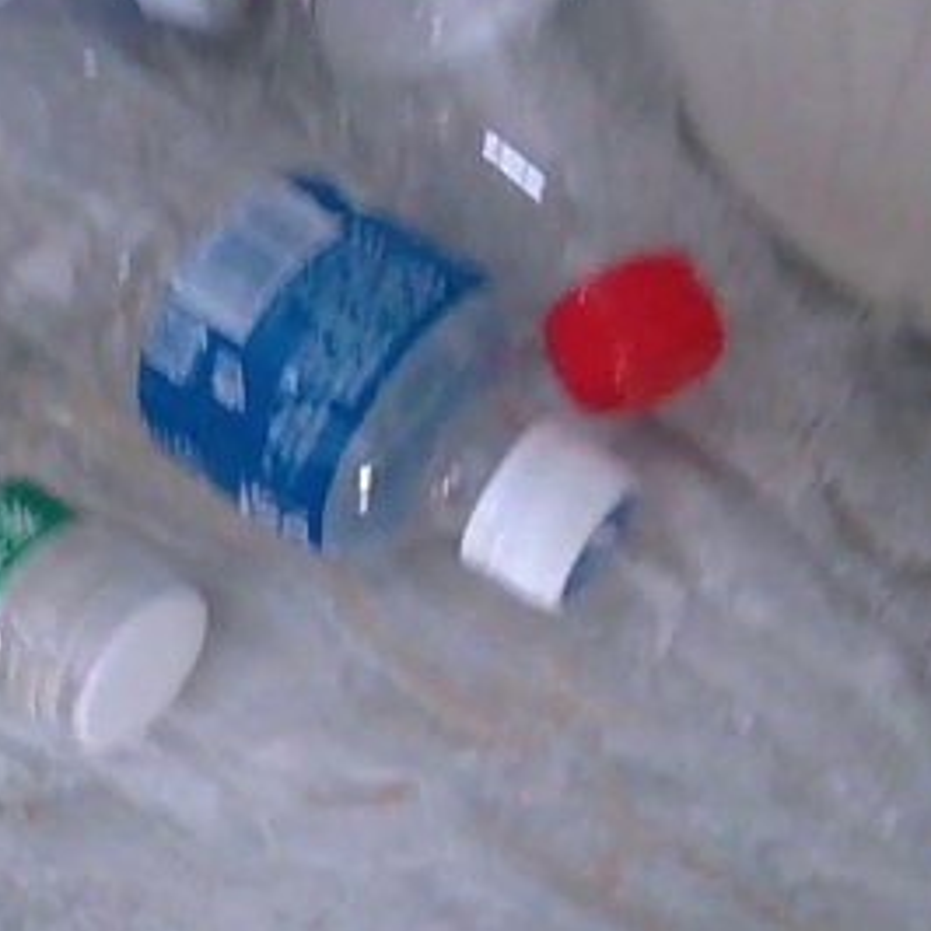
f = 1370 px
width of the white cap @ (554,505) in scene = 2.3 cm
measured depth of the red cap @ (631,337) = 24.6 cm
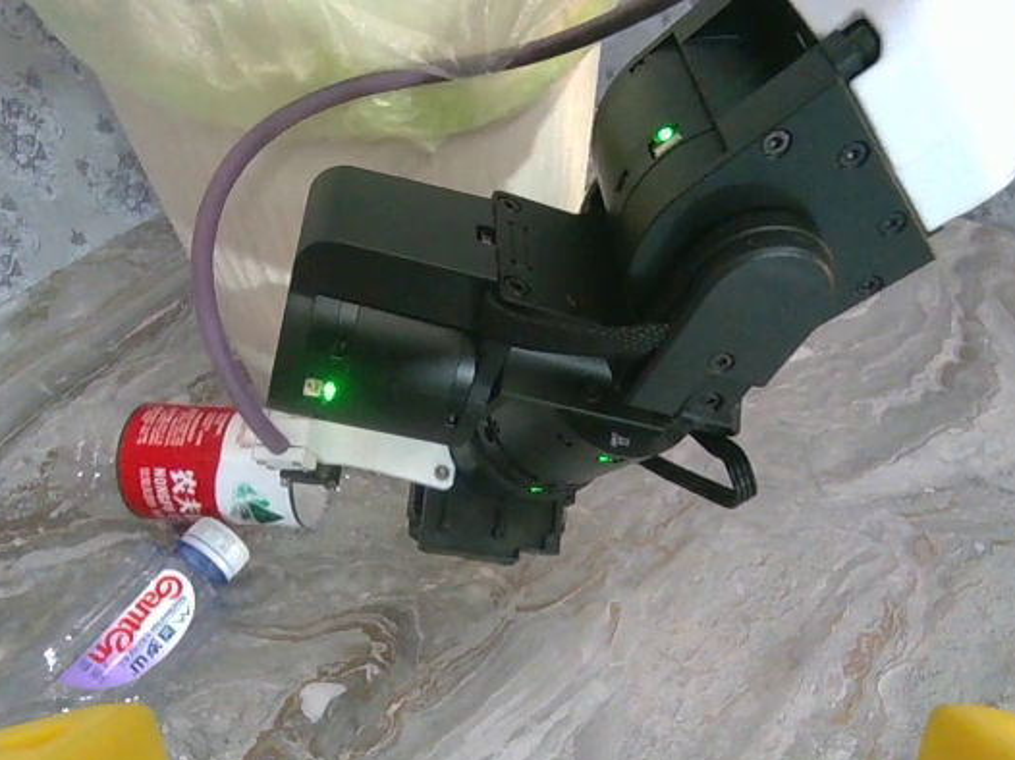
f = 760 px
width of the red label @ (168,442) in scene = 5.1 cm
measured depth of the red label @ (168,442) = 37.8 cm
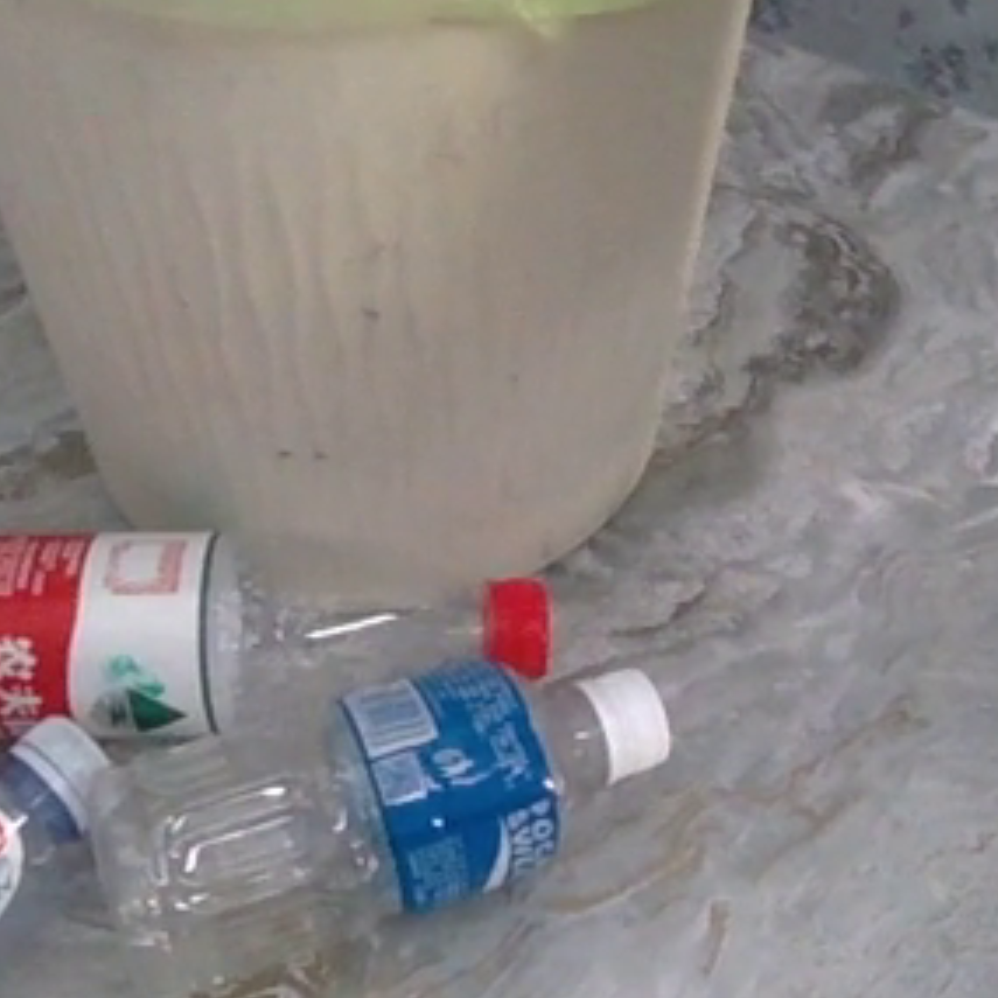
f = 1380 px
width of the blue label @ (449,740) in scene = 4.7 cm
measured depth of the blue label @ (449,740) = 36.4 cm
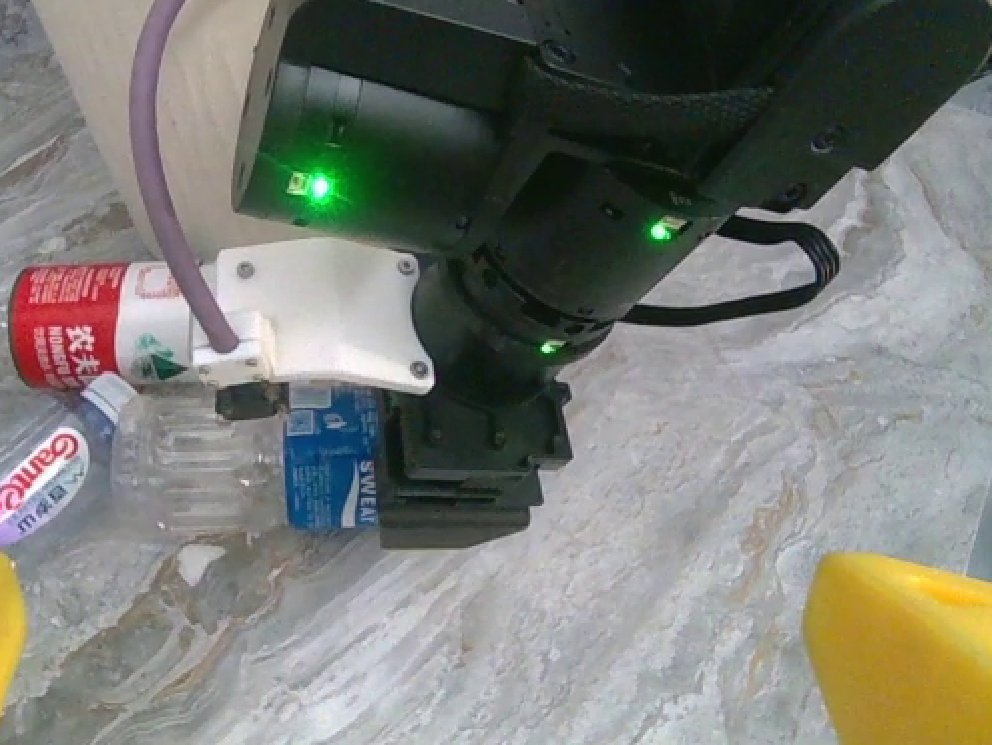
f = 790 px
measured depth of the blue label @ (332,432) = 33.5 cm
